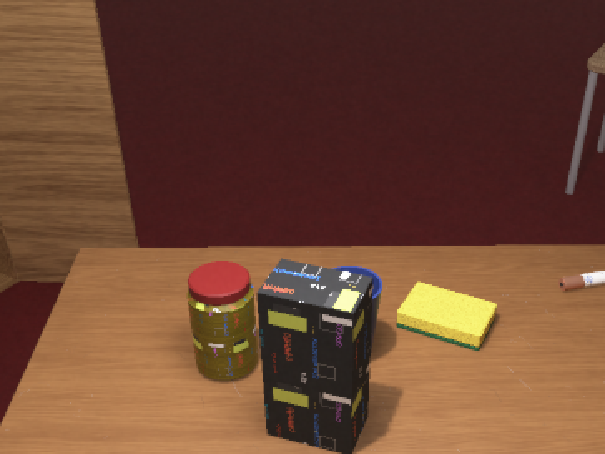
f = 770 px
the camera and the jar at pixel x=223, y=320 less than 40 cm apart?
no

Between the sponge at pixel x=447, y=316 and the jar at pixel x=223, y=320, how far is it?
about 27.9 cm

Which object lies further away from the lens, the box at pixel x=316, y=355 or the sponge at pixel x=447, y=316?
the sponge

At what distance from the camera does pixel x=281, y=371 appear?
about 75.5 cm

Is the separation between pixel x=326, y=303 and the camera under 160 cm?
yes

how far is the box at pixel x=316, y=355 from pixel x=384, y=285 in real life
about 32.6 cm

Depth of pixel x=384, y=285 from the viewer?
about 103.5 cm

